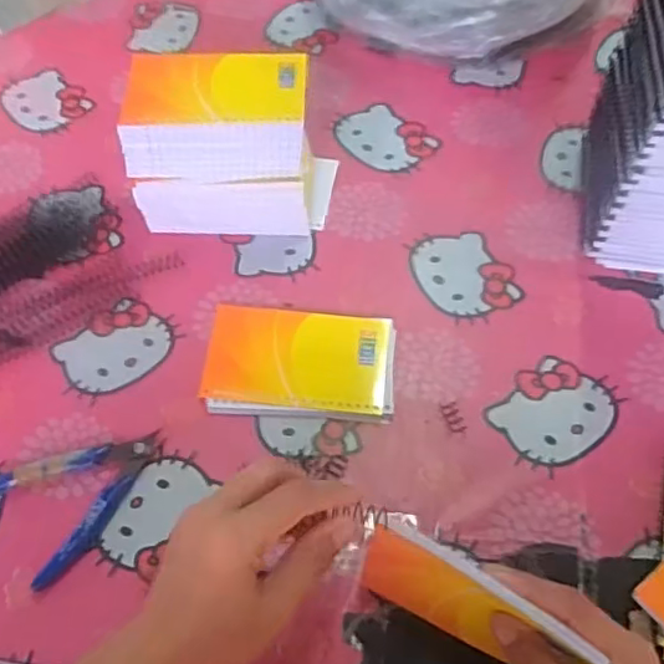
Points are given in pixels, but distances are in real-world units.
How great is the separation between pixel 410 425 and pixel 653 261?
235 millimetres

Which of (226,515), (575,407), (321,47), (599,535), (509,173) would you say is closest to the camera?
(226,515)

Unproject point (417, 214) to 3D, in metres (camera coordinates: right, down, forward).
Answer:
(0.068, -0.094, 0.601)

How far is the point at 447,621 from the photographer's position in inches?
16.22

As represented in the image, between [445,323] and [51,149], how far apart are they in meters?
0.383

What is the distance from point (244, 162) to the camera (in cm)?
53.7

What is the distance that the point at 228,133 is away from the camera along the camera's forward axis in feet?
1.703

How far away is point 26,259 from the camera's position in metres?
0.570

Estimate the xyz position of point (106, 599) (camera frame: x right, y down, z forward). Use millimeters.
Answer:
(-141, 168, 427)

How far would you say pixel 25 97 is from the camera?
0.679 metres

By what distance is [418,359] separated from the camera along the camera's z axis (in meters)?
0.529

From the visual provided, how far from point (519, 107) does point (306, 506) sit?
472 millimetres

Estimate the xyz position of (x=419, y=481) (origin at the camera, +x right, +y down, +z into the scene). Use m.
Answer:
(0.058, 0.101, 0.475)

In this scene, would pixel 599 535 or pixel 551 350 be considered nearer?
pixel 599 535

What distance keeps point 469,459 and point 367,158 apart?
0.292 meters

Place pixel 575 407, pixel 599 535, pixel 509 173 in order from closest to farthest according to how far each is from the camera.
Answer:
pixel 599 535 → pixel 575 407 → pixel 509 173

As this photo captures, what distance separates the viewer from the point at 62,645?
0.412m

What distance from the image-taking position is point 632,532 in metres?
0.460

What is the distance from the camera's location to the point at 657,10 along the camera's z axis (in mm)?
504

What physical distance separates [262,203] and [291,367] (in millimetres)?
136

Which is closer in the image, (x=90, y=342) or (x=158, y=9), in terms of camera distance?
(x=90, y=342)

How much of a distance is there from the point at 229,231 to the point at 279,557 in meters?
0.308

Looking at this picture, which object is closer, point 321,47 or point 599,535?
point 599,535
